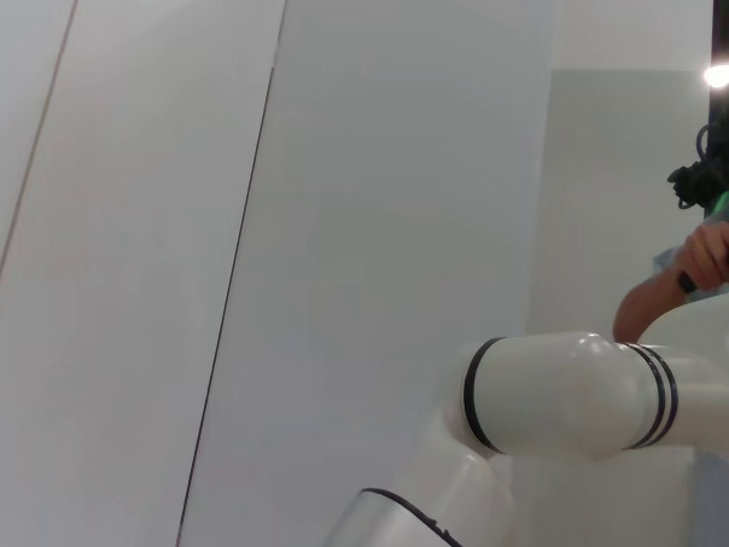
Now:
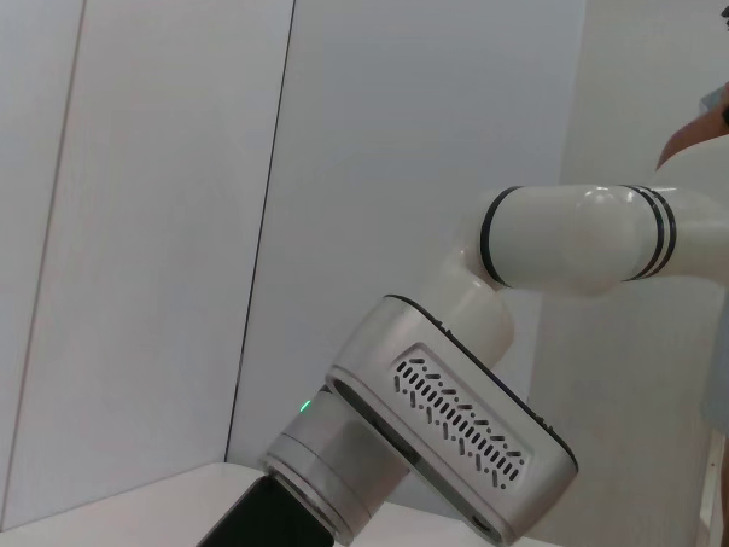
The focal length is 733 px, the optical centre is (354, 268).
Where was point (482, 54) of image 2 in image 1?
[443, 207]
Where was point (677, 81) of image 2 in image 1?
[623, 240]
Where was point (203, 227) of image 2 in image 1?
[147, 378]
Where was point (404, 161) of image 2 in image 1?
[366, 310]
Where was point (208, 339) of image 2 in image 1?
[143, 506]
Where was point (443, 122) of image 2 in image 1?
[405, 271]
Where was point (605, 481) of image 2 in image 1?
out of view
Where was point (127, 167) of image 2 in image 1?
[67, 311]
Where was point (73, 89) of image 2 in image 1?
[14, 227]
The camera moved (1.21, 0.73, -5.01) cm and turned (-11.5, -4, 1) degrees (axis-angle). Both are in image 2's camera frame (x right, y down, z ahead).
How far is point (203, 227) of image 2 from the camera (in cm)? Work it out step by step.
Same point in image 1: (147, 378)
Lens distortion: small
Corrected for the turn = (147, 378) rotated by (11.5, 4, -1) degrees = (204, 232)
Shift in y = 232 - 227 = 5 px, too small to triangulate
Depth by eye ≈ 85.8 cm
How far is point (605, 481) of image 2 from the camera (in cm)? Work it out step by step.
Same point in image 1: out of view, so can't triangulate
Depth by eye ≈ 176.3 cm
